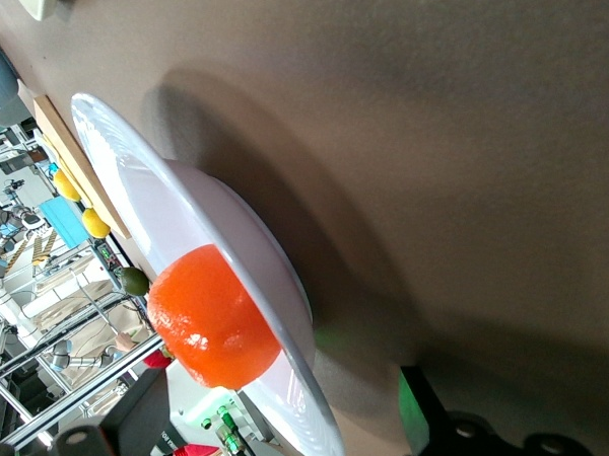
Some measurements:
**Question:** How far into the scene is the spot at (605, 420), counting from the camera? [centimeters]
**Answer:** About 8.6 cm from the camera.

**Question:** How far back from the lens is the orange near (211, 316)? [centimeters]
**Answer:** The depth is 17.6 cm.

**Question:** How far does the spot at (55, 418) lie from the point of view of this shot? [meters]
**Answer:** Estimated at 1.178 m.

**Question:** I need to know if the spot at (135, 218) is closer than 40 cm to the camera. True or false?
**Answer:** True

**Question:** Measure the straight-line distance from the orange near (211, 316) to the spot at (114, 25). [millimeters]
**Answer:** Best guess: 152 mm.

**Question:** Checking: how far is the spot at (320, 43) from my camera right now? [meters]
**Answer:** Roughly 0.093 m from the viewpoint.

